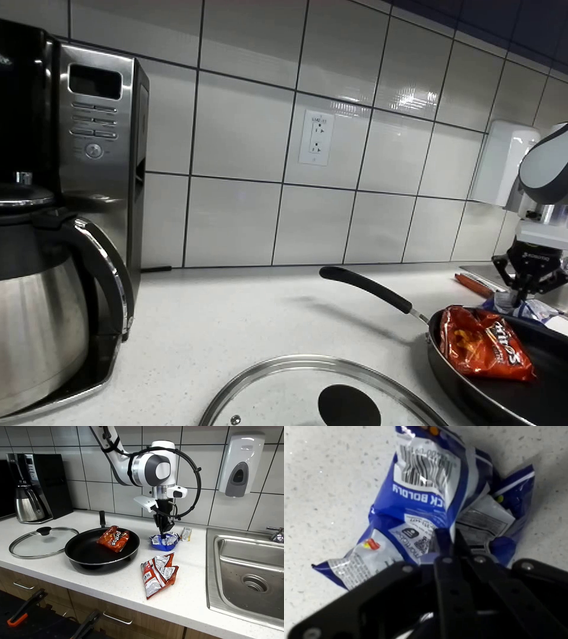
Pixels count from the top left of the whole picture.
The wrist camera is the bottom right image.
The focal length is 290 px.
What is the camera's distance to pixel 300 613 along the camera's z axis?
0.790 ft

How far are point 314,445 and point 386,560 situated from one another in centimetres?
9.0

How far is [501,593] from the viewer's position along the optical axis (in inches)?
3.90

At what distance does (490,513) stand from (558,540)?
0.263 feet

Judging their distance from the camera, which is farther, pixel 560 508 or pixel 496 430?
pixel 560 508

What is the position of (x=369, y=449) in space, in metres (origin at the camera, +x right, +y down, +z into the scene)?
(-0.037, -0.055, 0.185)

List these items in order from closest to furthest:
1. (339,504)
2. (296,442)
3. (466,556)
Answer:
1. (466,556)
2. (296,442)
3. (339,504)

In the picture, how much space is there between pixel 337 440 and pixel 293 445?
0.030 m

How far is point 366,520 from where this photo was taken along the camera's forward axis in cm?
20.8

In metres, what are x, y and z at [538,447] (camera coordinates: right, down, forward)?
(0.074, -0.057, 0.197)

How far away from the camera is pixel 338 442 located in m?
0.181

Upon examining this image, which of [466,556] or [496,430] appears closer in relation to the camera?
[466,556]

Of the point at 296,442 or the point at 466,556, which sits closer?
the point at 466,556

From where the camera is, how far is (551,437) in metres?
0.194

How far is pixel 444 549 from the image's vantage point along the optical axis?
141 mm

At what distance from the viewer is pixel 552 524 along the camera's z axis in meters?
0.224

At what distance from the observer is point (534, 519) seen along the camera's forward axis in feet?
0.723

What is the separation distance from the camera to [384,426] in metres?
0.180

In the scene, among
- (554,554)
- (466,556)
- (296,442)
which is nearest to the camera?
(466,556)

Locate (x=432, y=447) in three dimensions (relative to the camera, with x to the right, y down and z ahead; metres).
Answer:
(0.003, -0.043, 0.145)

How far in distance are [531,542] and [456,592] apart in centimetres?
14.9

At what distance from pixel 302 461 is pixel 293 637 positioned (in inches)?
5.37

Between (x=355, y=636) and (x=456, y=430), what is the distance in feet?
0.480
